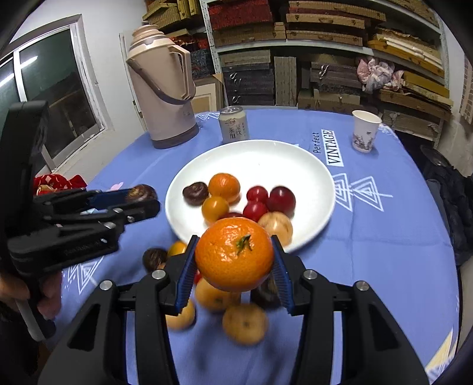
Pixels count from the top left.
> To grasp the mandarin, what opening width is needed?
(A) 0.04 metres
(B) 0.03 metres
A
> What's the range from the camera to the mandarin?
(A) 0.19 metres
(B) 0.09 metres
B
